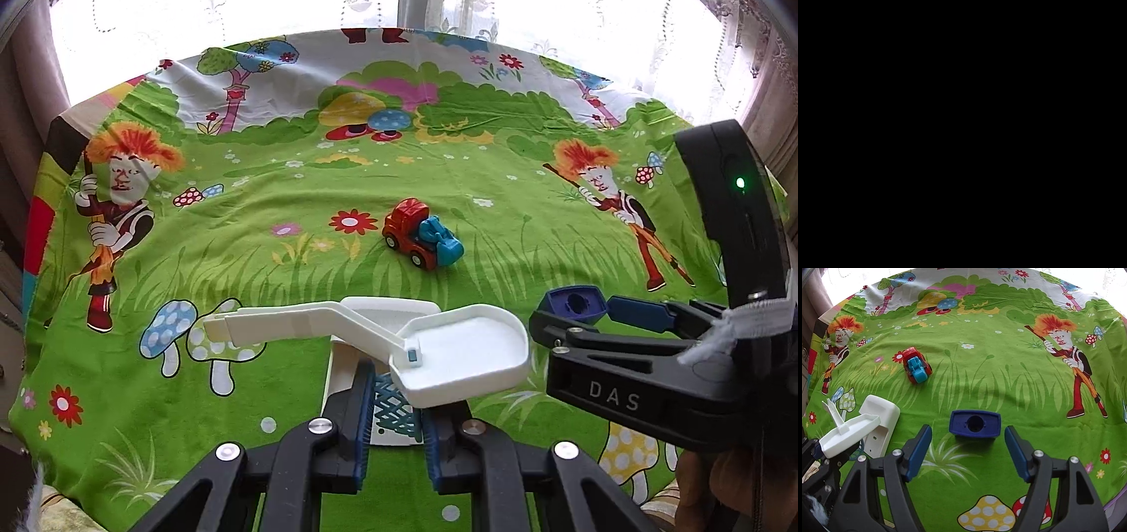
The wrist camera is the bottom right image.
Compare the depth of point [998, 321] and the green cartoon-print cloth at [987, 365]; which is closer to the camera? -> the green cartoon-print cloth at [987, 365]
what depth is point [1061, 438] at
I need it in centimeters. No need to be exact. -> 13 cm
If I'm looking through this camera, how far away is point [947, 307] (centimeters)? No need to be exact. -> 28 cm
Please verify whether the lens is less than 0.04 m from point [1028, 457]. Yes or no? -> no
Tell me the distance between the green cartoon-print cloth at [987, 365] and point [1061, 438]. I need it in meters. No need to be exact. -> 0.15 m
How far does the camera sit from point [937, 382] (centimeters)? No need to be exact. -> 18 cm
